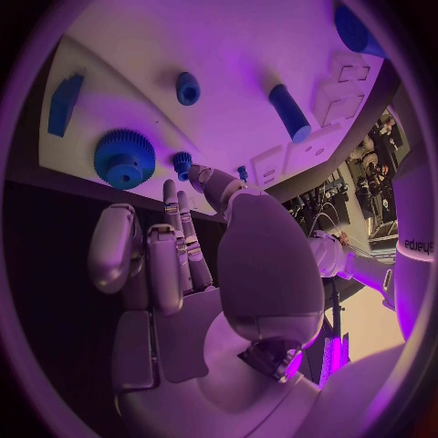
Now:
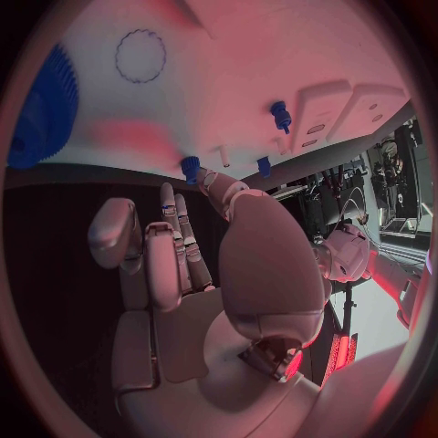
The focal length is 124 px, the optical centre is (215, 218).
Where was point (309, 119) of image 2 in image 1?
[261, 170]
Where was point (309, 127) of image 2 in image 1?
[263, 173]
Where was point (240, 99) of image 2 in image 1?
[220, 169]
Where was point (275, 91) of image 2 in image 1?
[237, 163]
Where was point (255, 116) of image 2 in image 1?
[228, 174]
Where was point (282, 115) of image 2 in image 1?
[242, 173]
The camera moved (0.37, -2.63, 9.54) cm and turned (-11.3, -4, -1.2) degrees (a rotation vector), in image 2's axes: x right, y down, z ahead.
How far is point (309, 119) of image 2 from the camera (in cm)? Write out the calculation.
In image 1: (261, 170)
Lens distortion: too large to triangulate
Depth ≈ 8.8 cm
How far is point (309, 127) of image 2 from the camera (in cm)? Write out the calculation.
In image 1: (263, 173)
Lens distortion: too large to triangulate
Depth ≈ 10.0 cm
